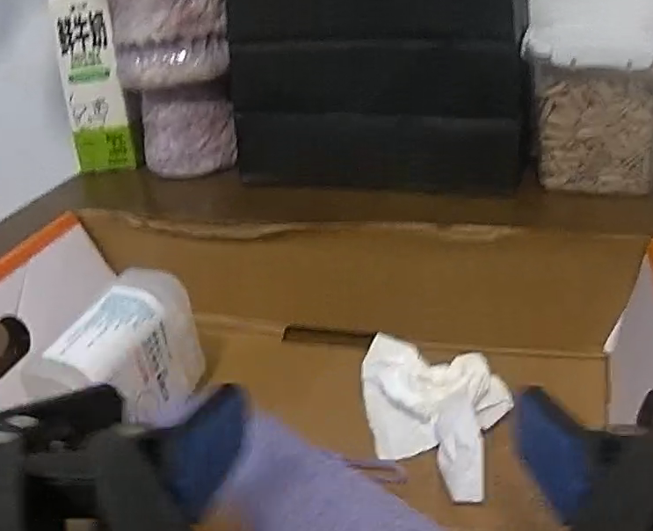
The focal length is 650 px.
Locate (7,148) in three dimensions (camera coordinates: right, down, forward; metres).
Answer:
(-0.481, -0.170, 0.888)

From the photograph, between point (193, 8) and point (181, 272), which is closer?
point (181, 272)

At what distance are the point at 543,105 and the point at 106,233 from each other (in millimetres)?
335

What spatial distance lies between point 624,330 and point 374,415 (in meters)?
0.126

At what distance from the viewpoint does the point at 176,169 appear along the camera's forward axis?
2.099ft

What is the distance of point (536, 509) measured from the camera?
234 millimetres

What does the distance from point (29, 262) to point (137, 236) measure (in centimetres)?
6.7

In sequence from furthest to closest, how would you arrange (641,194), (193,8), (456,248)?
(193,8)
(641,194)
(456,248)

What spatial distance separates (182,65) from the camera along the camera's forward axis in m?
0.575

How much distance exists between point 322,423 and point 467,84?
12.04 inches

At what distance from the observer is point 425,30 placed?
1.588ft

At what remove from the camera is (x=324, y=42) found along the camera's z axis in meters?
0.523

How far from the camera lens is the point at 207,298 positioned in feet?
1.251

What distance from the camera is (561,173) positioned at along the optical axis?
0.502 meters

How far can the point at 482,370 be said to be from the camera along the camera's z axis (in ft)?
0.913

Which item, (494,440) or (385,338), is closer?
(494,440)

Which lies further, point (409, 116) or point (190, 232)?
point (409, 116)

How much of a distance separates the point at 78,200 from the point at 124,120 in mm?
105

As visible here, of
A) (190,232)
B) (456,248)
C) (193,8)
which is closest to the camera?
(456,248)

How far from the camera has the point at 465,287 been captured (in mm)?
320

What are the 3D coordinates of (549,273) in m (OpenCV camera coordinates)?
(0.107, 0.004, 0.302)

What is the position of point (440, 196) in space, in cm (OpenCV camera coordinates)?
(9.4, -5.7, 53.3)

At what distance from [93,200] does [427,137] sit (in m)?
0.329
